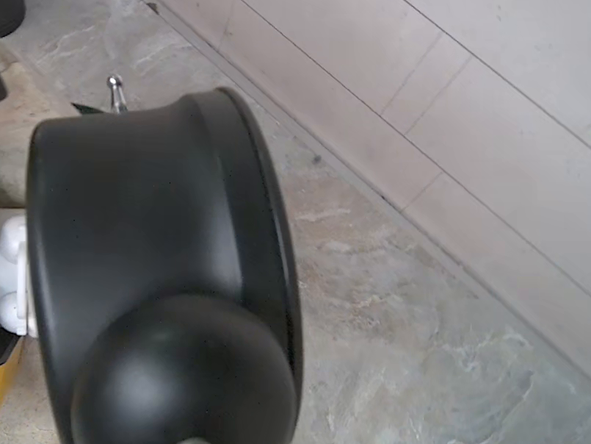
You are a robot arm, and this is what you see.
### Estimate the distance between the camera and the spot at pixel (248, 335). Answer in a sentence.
The z-distance from the camera to the spot at pixel (248, 335) is 9.5 centimetres.

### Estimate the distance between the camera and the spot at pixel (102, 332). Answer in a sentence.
The z-distance from the camera to the spot at pixel (102, 332) is 9.3 centimetres.

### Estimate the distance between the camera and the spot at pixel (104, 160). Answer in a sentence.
The z-distance from the camera to the spot at pixel (104, 160) is 10.8 centimetres.

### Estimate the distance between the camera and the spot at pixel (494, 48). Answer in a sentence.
The z-distance from the camera to the spot at pixel (494, 48) is 51.9 centimetres.

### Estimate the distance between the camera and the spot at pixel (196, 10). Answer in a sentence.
The z-distance from the camera to the spot at pixel (196, 10) is 69.9 centimetres.

